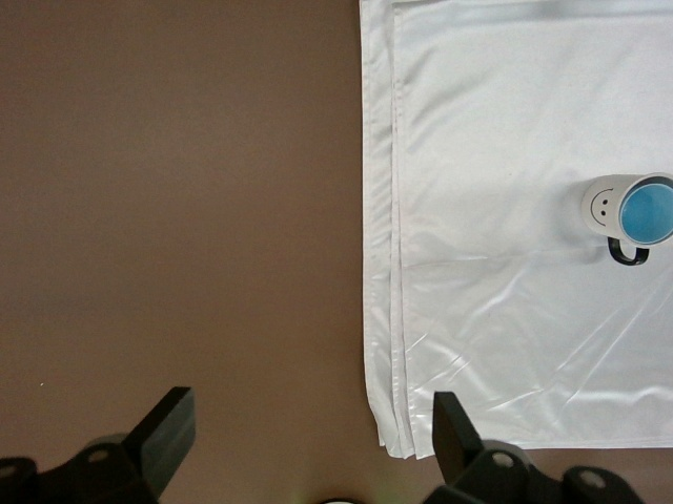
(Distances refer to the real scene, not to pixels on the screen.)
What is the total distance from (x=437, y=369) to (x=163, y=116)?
1.791 feet

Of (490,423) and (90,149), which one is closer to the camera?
(90,149)

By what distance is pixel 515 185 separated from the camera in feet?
1.904

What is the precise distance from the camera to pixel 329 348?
2.063ft

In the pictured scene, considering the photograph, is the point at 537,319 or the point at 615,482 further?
the point at 537,319

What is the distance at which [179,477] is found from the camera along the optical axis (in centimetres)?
67.5

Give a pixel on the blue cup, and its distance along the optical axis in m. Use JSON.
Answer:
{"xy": [646, 211], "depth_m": 0.512}

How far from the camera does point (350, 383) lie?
643 mm

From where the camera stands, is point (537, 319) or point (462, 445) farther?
point (537, 319)

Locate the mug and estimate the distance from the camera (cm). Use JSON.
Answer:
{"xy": [604, 203], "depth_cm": 54.3}

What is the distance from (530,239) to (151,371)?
2.002 feet

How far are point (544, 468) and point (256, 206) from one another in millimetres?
643

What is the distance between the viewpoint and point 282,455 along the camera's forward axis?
66.9 centimetres

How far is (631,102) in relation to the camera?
558mm

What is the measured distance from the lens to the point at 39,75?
0.537m

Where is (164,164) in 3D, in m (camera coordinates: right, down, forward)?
(-0.244, -0.129, 0.565)

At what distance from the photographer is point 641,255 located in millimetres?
587

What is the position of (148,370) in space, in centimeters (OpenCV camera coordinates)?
(-29.8, 17.7, 63.1)

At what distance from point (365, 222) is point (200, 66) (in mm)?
305

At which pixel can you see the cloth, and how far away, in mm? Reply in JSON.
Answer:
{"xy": [495, 158], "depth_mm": 571}
